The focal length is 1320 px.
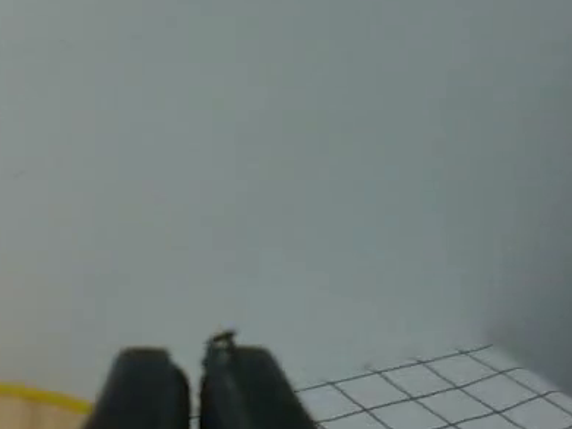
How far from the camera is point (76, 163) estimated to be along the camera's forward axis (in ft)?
2.576

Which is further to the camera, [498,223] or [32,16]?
[498,223]

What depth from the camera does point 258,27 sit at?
32.74 inches

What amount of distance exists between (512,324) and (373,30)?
0.336 meters

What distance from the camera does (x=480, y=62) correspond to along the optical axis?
975 mm

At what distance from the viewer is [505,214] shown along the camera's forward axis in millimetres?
1061

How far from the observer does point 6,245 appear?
776 mm

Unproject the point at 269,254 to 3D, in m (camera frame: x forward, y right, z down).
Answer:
(0.915, -0.011, 0.027)

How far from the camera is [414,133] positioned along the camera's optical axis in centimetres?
96.1

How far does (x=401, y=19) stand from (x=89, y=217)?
262 mm

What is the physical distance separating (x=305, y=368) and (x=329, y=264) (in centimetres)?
8.3

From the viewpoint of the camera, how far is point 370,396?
100.2cm

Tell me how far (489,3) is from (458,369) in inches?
11.61

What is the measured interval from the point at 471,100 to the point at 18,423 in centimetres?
41.4

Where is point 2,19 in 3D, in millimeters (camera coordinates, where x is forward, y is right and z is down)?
(714, -156, -107)

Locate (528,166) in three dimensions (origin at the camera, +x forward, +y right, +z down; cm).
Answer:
(105.5, 18.9, -3.9)

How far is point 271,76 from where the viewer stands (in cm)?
85.5

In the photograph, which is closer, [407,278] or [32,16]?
[32,16]

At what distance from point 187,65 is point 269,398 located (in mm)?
714

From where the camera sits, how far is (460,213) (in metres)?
1.026
